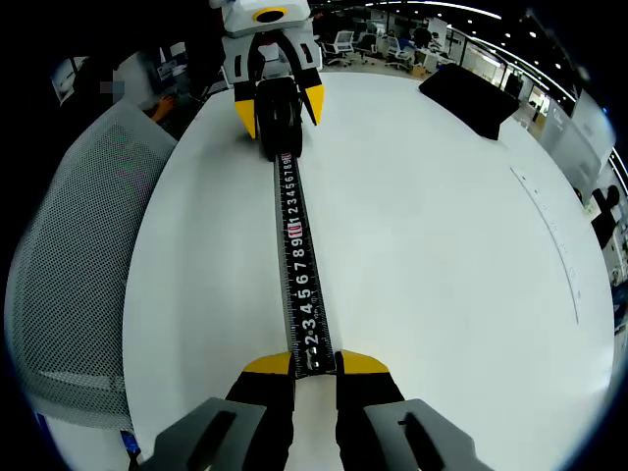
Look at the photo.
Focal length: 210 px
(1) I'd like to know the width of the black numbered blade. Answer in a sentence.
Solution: The real width of the black numbered blade is roughly 2.5 cm.
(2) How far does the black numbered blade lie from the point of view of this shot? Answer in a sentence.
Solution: In camera coordinates, the black numbered blade has a depth of 11.3 cm.
